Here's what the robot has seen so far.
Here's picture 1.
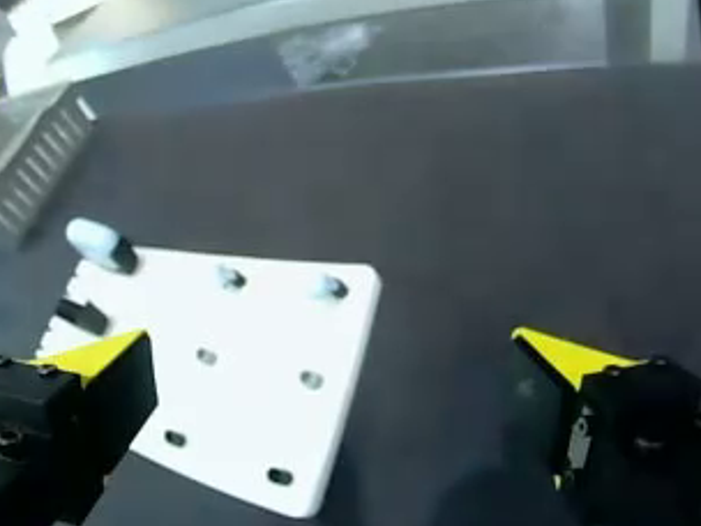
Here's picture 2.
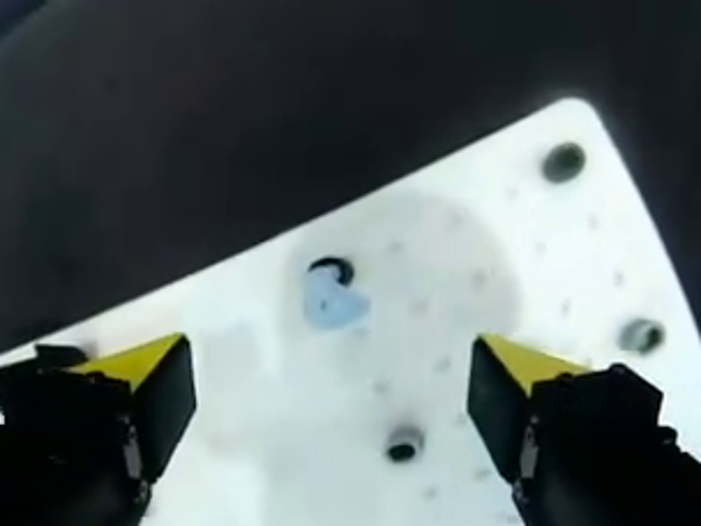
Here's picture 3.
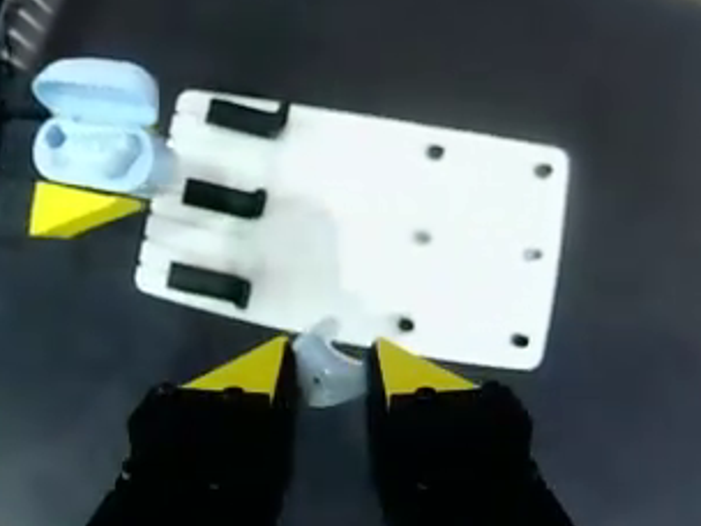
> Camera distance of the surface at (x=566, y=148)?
326 mm
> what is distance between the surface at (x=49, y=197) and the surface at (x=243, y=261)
185 mm
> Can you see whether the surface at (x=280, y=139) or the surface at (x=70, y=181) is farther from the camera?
the surface at (x=280, y=139)
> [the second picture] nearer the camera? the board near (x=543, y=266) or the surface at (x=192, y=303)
the board near (x=543, y=266)
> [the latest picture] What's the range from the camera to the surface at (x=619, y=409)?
318 mm
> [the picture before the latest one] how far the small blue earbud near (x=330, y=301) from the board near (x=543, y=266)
67 mm
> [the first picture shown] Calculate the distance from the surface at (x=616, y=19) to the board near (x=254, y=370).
511 mm
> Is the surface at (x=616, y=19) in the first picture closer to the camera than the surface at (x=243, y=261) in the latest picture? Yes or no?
no
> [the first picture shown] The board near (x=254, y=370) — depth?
302 mm
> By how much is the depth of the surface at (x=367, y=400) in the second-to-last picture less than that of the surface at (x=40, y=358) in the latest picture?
197 mm
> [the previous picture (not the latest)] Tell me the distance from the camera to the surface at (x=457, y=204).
149 mm
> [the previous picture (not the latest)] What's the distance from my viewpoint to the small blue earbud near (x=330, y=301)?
156 mm
